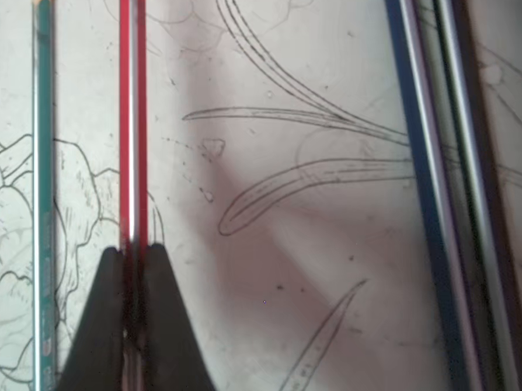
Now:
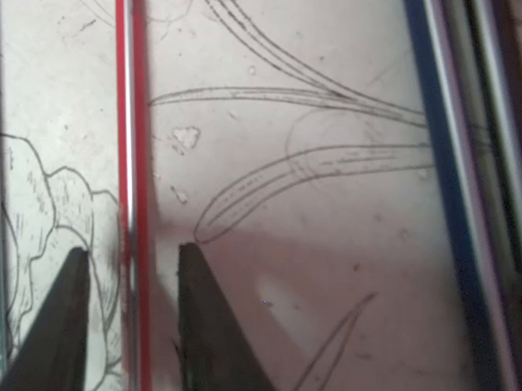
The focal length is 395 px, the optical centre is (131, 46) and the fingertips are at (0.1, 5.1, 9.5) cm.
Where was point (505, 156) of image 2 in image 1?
[470, 171]
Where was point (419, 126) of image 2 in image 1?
[403, 145]
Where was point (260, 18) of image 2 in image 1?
[276, 52]
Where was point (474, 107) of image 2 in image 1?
[447, 131]
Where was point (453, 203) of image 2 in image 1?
[428, 208]
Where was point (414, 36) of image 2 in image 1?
[400, 73]
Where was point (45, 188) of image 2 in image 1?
[91, 186]
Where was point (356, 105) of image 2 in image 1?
[353, 126]
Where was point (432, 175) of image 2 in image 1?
[413, 185]
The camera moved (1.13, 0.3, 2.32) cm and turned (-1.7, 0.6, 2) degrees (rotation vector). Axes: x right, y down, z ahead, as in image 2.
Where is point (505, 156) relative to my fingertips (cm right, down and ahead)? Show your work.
In image 1: (470, 171)
Lens distortion: small
With the camera's turn undone = (470, 171) rotated by (1.7, -0.6, -2) degrees = (464, 146)
Disparity in x = 464 − 505 = -41 px
Pixels from centre = 464 − 131 = 333 px
Depth = (focal length × move right − pixels from centre × move ahead) ÷ disparity = (395 × 1.13 − 333 × 2.32) ÷ (-41) = (446.35 − 772.56) ÷ (-41) = -326.21 ÷ (-41) = 8.0 cm
Right of the camera = (x − centre x) × depth ÷ focal length = (505 − 131) × 8.0 ÷ 395 = 7.6 cm
Down from the camera = (y − centre y) × depth ÷ focal length = (156 − 46) × 8.0 ÷ 395 = 2.2 cm
From the fingertips = (right, down, depth) − fingertips = (7.6, 2.2, 8.0) − (0.1, 5.1, 9.5) = (7.5, -2.9, -1.5) cm
Between the fingers? no
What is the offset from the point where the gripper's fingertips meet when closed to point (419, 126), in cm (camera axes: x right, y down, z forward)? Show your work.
In image 1: (403, 145)
Lens distortion: small
With the camera's turn undone = (403, 145) rotated by (1.7, -0.6, -2) degrees = (398, 123)
Disparity in x = 398 − 419 = -21 px
Pixels from centre = 398 − 131 = 267 px
Depth = (focal length × move right − pixels from centre × move ahead) ÷ disparity = (395 × 1.13 − 267 × 2.32) ÷ (-21) = (446.35 − 619.44) ÷ (-21) = -173.09 ÷ (-21) = 8.2 cm
Right of the camera = (x − centre x) × depth ÷ focal length = (419 − 131) × 8.2 ÷ 395 = 6.0 cm
Down from the camera = (y − centre y) × depth ÷ focal length = (126 − 46) × 8.2 ÷ 395 = 1.7 cm
From the fingertips = (right, down, depth) − fingertips = (6.0, 1.7, 8.2) − (0.1, 5.1, 9.5) = (5.9, -3.4, -1.3) cm
Between the fingers? no
